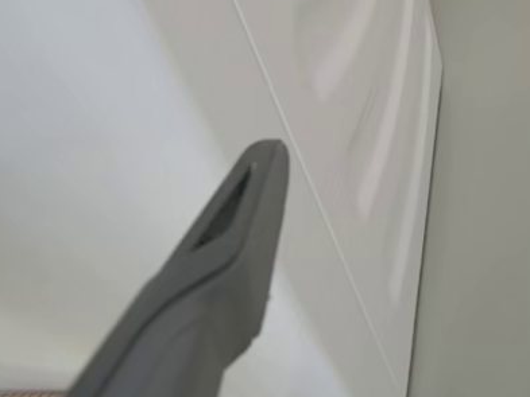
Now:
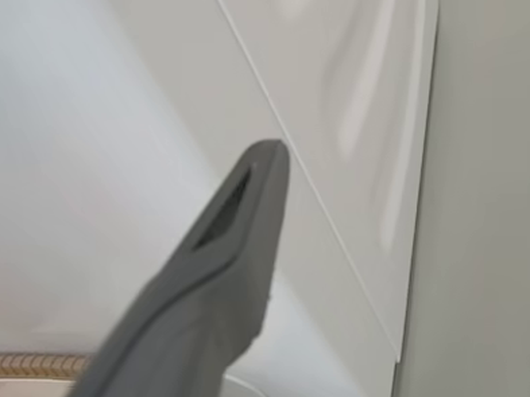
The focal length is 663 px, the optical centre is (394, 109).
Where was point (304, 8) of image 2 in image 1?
[332, 88]
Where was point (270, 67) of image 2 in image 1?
[305, 142]
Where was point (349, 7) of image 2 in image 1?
[368, 81]
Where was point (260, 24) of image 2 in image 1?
[299, 106]
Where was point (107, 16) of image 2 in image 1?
[192, 110]
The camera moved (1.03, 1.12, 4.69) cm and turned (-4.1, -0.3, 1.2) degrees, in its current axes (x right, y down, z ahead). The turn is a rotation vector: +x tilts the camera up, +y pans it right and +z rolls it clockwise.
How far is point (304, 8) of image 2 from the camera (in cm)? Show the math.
Same point in image 1: (332, 88)
Lens distortion: small
With the camera's turn undone = (332, 88) rotated by (4.1, 0.3, -1.2) degrees = (334, 42)
Parallax in y = 42 - 8 = 34 px
Pixels from centre = 42 - 109 = -67 px
Depth = (focal length × move down - pixels from centre × move ahead) / parallax = (663 × 1.12 - (-67) × 4.69) / 34 = (742.56 - (-314.23)) / 34 = 1056.79 / 34 = 31.1 cm
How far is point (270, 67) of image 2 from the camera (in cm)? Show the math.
Same point in image 1: (305, 142)
Lens distortion: small
With the camera's turn undone = (305, 142) rotated by (4.1, 0.3, -1.2) degrees = (309, 96)
Parallax in x = 309 - 270 = 39 px
Pixels from centre = 309 - 394 = -85 px
Depth = (focal length × move right - pixels from centre × move ahead) / parallax = (663 × 1.03 - (-85) × 4.69) / 39 = (682.89 - (-398.65)) / 39 = 1081.54 / 39 = 27.7 cm
